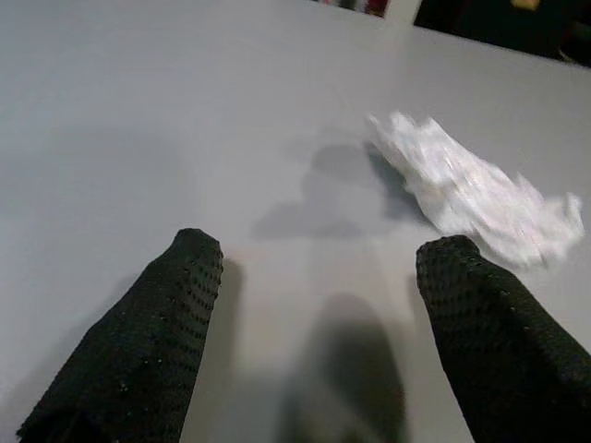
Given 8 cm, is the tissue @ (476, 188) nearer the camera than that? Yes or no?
no
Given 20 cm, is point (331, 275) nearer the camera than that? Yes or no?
yes
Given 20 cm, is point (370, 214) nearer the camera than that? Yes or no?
yes
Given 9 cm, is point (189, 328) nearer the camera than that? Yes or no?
yes
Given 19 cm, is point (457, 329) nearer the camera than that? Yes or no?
yes
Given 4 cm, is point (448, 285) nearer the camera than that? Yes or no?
no
